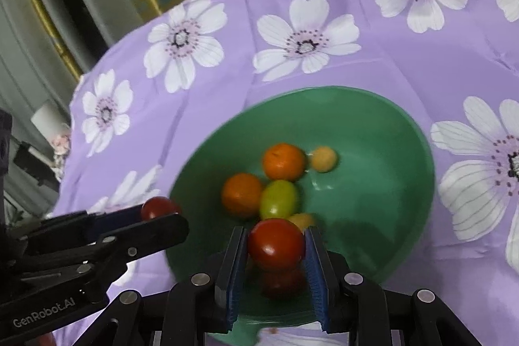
### Suppose you list the objects from nearest to farthest relative to the camera. Is the yellow fruit @ column 324, row 158 listed earlier than the red tomato @ column 276, row 242?
no

### If you set aside whichever of the red tomato @ column 276, row 242 and the yellow fruit @ column 324, row 158 is farther from the camera, is the red tomato @ column 276, row 242 what remains?
yes

